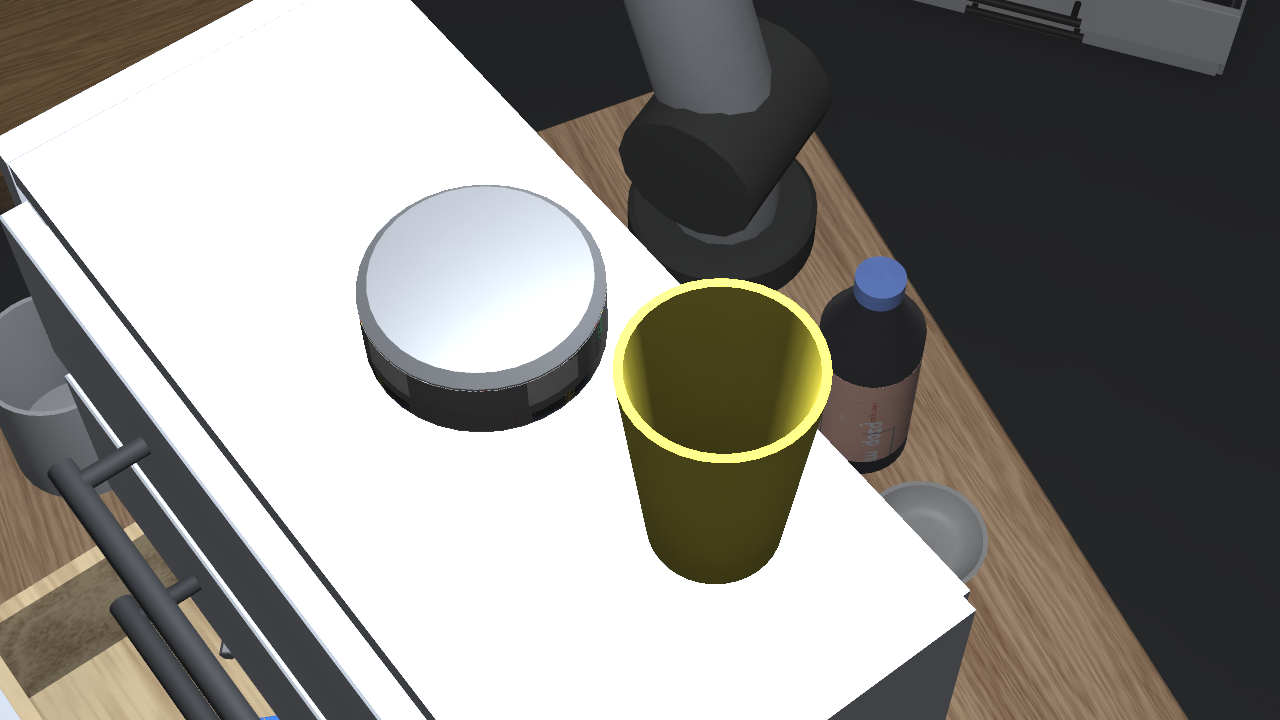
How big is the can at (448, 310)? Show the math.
Real size ≈ 8.3 cm
Edge pixels: (359, 316), (607, 300)
Size in the image = √((607 − 359)² + (316 − 300)²) = 249 px
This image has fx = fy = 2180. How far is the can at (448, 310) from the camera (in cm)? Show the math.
Distance from the camera = focal length × real size / size in the image = 2180 × 8.3 / 249 = 72.7 cm
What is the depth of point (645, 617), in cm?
70.5
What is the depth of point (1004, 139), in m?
2.721
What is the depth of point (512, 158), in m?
0.808
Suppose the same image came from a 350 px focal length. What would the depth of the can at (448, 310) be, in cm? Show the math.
Distance from the camera = focal length × real size / size in the image = 350 × 8.3 / 249 = 11.7 cm
